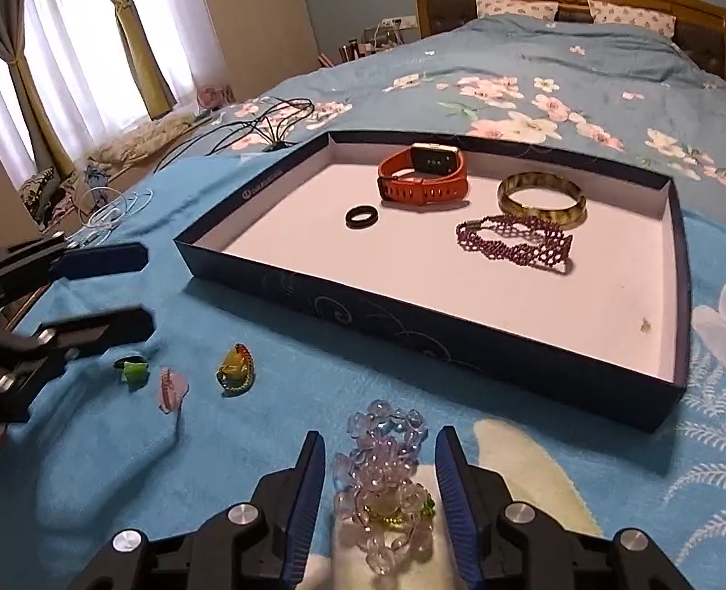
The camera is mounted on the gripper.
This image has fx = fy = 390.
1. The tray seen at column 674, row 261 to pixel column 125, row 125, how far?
2.772 m.
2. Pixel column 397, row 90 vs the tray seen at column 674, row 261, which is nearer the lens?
The tray seen at column 674, row 261.
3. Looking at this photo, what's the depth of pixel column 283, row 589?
0.058 m.
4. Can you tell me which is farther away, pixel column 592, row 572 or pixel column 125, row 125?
Pixel column 125, row 125.
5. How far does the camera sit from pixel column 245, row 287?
0.231 m.
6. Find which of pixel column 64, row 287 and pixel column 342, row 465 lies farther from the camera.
Pixel column 64, row 287.
